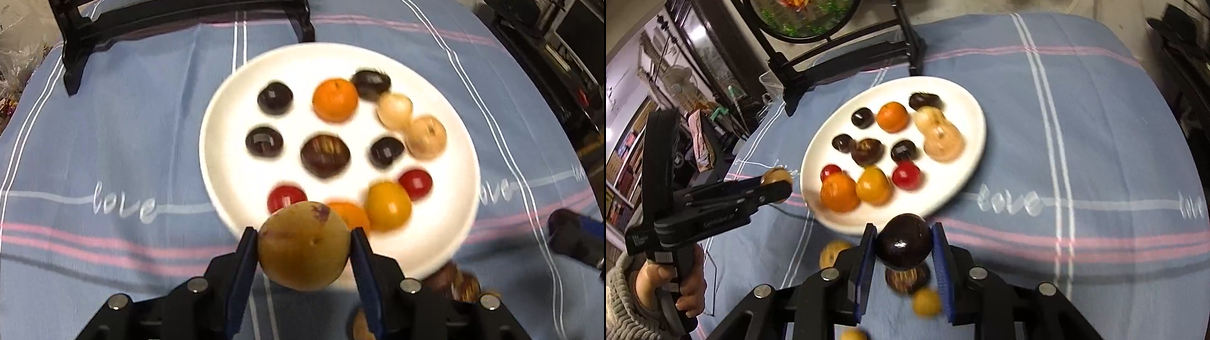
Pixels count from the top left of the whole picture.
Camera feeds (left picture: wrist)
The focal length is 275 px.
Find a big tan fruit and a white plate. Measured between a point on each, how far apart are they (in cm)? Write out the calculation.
Big tan fruit: pixel (303, 246), depth ≈ 10.5 cm
White plate: pixel (231, 112), depth ≈ 24.3 cm
Gap in the image plane ≈ 10.3 cm
Depth gap = 24.3 - 10.5 = 13.8 cm
Distance = sqrt(gap in the image plane^2 + depth gap^2) = sqrt(10.3^2 + 13.8^2) = 17.2 cm
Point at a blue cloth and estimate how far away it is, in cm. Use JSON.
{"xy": [124, 130], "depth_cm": 23.9}
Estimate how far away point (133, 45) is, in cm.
31.4
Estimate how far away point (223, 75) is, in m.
0.296
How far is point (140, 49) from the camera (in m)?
0.310
